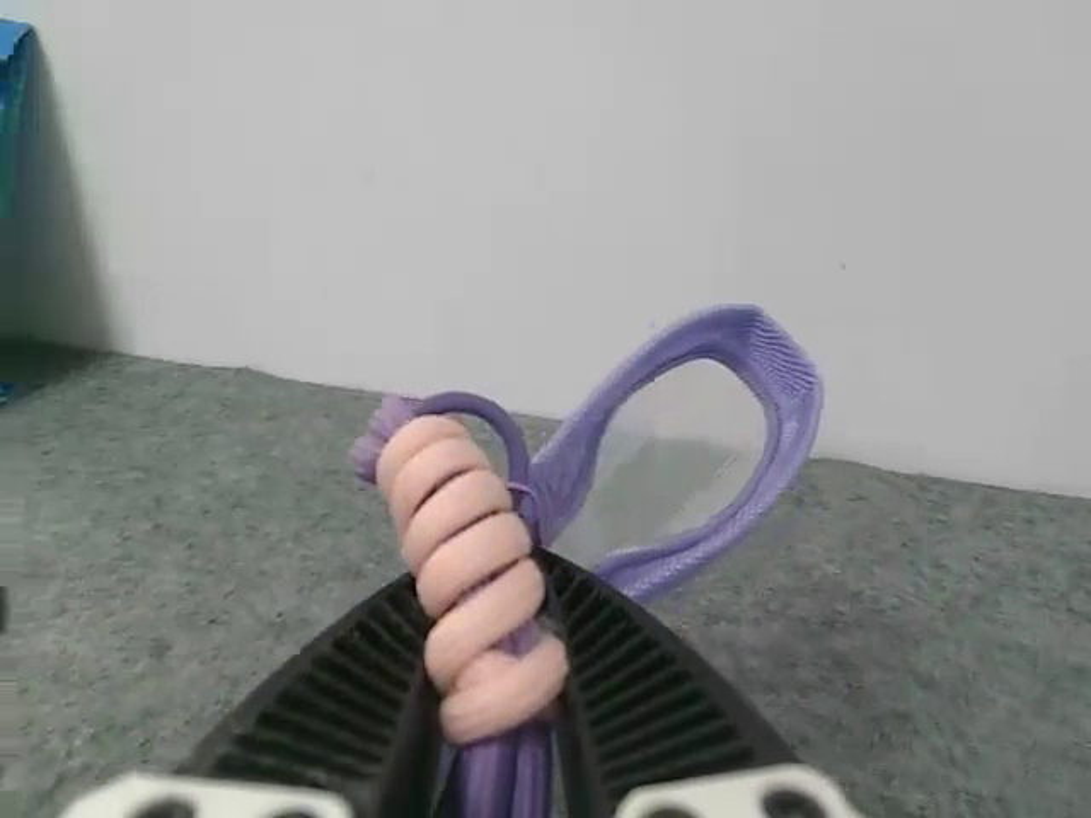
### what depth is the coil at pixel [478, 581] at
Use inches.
about 4.1 in

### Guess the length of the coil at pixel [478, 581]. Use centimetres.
about 4.5 cm

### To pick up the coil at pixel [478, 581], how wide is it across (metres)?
about 0.016 m

